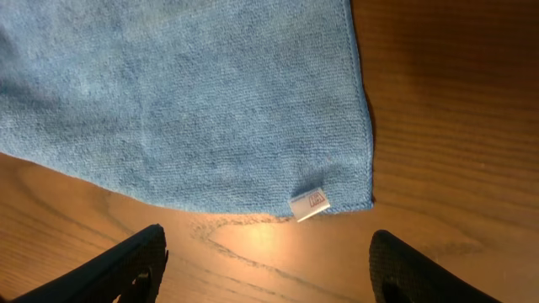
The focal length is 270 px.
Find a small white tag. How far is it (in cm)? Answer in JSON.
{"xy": [309, 203], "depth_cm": 17.7}
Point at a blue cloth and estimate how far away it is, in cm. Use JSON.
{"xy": [186, 101], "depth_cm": 18.6}
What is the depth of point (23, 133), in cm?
22.4
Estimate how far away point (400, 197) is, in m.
0.17
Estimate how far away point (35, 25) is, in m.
0.20
